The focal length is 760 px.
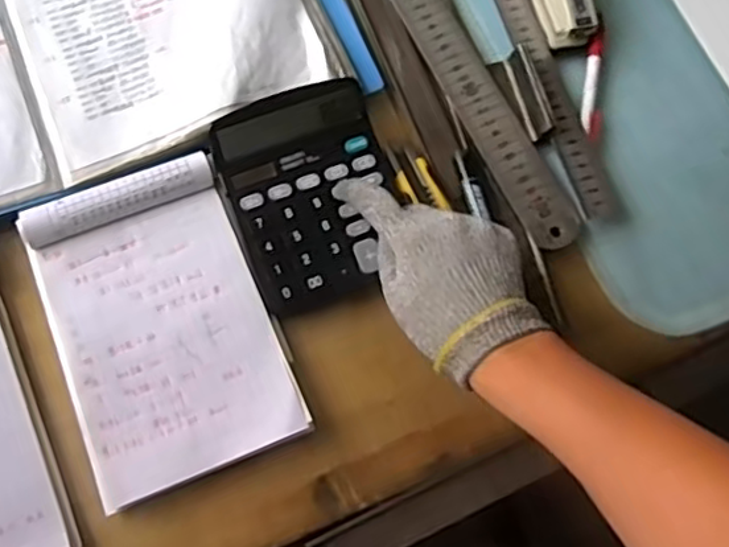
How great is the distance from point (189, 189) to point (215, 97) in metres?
0.069

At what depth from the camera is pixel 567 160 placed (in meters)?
0.592

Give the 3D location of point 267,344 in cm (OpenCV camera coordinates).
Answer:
(-6.6, 4.6, 51.6)

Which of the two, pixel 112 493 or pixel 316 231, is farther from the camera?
pixel 316 231

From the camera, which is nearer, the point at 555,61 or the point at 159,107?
the point at 159,107

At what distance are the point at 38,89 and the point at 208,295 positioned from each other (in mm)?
195

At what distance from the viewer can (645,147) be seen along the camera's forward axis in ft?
2.037

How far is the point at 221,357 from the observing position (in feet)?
1.666

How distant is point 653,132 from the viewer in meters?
0.623

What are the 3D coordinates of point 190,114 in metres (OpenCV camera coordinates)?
(-0.124, -0.113, 0.522)

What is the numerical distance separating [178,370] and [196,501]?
8.4cm

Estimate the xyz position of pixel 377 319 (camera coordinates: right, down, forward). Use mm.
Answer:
(6, 29, 546)

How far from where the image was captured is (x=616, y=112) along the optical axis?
621mm

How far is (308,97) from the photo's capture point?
537 mm

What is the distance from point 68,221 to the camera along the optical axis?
0.495 metres

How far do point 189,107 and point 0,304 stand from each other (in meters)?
0.188

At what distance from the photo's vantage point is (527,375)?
438 mm

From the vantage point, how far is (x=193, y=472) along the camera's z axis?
49.3 centimetres

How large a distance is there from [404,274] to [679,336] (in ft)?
0.772

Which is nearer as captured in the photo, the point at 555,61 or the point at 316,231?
the point at 316,231

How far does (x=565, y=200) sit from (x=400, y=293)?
0.176 meters

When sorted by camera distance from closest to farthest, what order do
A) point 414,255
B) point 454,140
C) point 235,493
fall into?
point 414,255, point 235,493, point 454,140

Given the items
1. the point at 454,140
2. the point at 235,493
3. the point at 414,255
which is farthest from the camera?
the point at 454,140
